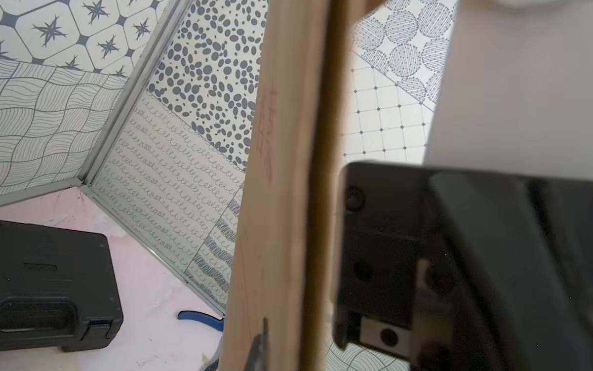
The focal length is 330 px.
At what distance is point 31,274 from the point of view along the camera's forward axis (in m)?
0.455

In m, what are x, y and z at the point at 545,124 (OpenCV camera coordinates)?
(0.067, -0.016, 0.095)

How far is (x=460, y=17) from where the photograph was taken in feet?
0.300

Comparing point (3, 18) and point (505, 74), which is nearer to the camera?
point (505, 74)

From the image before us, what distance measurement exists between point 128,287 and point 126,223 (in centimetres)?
25.7

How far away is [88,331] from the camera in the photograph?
18.44 inches

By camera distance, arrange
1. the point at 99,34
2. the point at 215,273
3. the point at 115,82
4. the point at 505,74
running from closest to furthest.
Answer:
the point at 505,74
the point at 99,34
the point at 115,82
the point at 215,273

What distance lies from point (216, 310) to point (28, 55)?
59.8 cm

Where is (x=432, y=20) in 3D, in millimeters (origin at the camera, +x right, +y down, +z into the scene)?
(260, -300, 649)

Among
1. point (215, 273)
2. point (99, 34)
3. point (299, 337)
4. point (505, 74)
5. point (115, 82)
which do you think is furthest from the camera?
point (215, 273)

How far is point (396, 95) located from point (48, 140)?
71.3 centimetres

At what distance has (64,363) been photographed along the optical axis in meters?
0.465

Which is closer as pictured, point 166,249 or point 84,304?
point 84,304

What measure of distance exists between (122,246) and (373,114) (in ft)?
1.968

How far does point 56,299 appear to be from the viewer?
0.459 m

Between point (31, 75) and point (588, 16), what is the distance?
26.63 inches

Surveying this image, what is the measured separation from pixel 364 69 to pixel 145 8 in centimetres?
46.8

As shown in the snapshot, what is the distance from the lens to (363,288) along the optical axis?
115 mm

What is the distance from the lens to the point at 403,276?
0.355 ft

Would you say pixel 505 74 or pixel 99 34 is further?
pixel 99 34

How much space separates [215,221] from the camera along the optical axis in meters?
0.808

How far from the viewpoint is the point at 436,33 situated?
653mm

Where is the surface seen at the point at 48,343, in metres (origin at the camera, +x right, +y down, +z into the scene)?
(-0.341, 0.202, 0.442)
